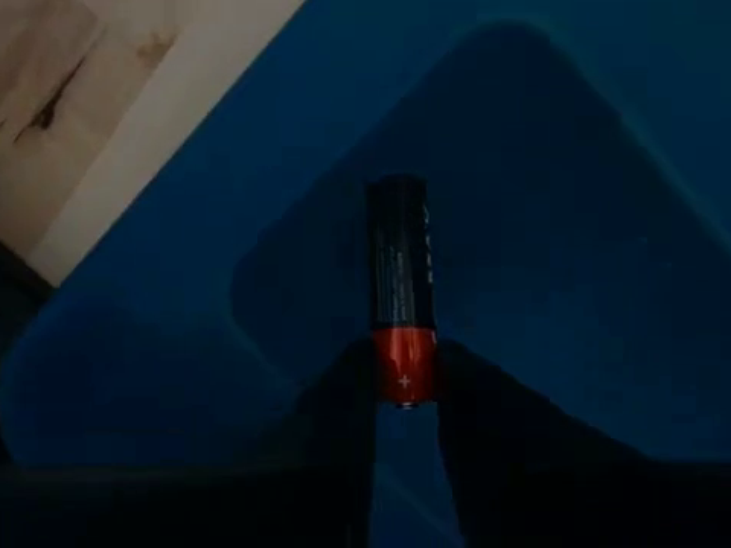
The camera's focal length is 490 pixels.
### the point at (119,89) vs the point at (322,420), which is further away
point at (119,89)

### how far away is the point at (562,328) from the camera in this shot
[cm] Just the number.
13.4

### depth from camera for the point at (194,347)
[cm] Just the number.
13.9

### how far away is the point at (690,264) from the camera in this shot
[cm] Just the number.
12.8

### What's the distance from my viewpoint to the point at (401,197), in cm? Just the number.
10.8

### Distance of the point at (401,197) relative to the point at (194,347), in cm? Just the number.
7.5

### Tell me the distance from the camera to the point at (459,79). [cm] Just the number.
12.0

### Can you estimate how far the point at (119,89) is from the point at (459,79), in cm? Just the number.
8.6

